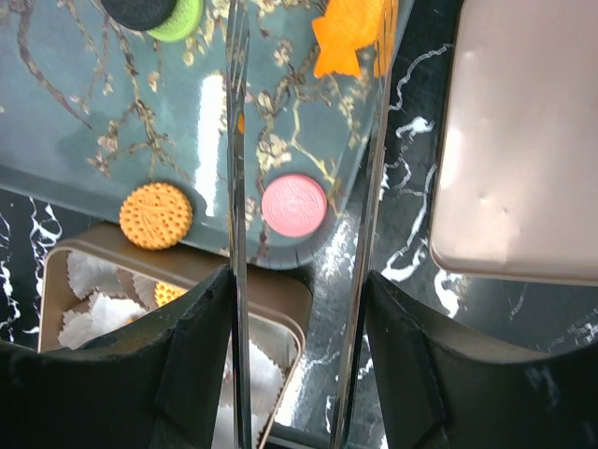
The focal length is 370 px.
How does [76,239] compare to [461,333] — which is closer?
[461,333]

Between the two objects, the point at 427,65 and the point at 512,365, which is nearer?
the point at 512,365

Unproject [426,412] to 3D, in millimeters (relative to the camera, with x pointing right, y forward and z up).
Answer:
(25, 75, -38)

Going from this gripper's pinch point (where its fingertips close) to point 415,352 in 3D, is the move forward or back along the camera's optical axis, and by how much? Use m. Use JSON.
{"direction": "back", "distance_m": 0.067}

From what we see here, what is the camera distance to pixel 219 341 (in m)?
0.121

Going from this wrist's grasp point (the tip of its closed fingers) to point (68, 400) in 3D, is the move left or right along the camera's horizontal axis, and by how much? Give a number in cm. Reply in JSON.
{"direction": "left", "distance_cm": 3.0}

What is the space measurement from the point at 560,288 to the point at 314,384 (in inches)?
8.26

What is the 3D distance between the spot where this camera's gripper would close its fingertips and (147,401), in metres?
0.088

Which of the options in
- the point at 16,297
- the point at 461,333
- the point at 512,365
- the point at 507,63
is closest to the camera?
the point at 512,365

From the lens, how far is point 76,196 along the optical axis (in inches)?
10.77

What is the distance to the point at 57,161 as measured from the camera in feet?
0.893

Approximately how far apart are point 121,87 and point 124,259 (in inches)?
4.58

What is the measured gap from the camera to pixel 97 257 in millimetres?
233

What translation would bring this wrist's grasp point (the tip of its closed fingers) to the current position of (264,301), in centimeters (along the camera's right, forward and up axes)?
(-2.4, 9.8, -3.0)

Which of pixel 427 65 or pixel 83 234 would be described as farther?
pixel 83 234

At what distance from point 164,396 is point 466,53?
23.9 centimetres

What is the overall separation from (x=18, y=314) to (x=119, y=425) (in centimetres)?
36.4

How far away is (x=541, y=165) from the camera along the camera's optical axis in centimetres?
23.7

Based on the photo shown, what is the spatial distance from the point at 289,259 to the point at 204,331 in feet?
0.535

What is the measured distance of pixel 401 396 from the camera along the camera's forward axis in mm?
94

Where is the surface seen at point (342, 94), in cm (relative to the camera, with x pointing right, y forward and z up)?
(2.5, 23.3, 8.6)

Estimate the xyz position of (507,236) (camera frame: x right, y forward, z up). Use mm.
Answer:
(144, 255, -5)

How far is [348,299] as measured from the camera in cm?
28.9

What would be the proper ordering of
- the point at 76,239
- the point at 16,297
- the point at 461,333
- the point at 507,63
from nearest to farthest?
the point at 461,333 < the point at 507,63 < the point at 76,239 < the point at 16,297

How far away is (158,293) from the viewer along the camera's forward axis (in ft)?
0.930

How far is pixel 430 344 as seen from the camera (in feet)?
0.249
